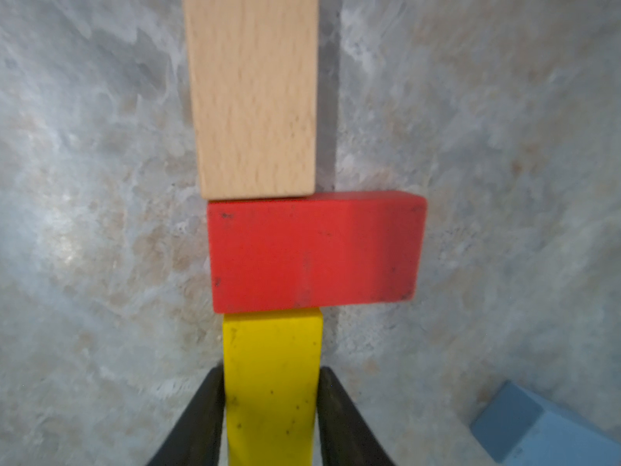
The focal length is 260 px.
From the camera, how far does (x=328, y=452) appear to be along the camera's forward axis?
78 mm

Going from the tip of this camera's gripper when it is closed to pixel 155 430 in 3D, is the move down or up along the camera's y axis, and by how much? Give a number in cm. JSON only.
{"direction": "down", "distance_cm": 2.0}

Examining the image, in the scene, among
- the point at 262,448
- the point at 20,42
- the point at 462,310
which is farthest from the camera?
the point at 462,310

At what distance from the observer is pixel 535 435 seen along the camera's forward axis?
0.397ft

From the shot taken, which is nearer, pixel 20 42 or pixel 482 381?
pixel 20 42

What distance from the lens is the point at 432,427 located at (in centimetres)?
13.0

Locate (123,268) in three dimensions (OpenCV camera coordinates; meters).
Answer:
(-0.059, 0.010, 0.074)

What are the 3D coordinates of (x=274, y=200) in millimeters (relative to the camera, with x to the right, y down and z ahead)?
(-10, -8, 69)

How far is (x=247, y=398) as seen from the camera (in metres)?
0.079

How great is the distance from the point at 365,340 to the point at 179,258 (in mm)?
76

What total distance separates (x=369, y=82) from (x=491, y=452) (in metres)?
0.149

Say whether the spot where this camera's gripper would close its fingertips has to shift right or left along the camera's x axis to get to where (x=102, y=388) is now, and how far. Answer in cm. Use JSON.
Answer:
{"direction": "left", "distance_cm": 6.0}

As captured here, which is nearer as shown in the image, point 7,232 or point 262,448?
point 7,232

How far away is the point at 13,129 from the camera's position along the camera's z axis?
5.8 centimetres

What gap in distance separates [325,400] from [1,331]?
0.341 feet

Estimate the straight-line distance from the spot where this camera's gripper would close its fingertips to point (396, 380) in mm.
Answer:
54

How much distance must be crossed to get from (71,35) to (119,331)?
80 mm

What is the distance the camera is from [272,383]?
8.0 centimetres

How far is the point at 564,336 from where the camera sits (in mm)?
133

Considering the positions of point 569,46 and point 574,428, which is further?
point 574,428

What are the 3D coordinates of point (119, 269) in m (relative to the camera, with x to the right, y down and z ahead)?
(-0.060, 0.011, 0.074)

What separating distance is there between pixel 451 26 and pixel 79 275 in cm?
13.1

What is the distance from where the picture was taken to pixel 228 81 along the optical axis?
2.28 inches

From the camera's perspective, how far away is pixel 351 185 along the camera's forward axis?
3.43 inches

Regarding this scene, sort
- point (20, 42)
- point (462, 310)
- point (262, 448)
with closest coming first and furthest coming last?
point (20, 42), point (262, 448), point (462, 310)

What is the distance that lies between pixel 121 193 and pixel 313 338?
0.069 meters

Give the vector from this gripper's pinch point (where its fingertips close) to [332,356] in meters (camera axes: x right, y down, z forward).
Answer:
(0.021, -0.006, 0.010)
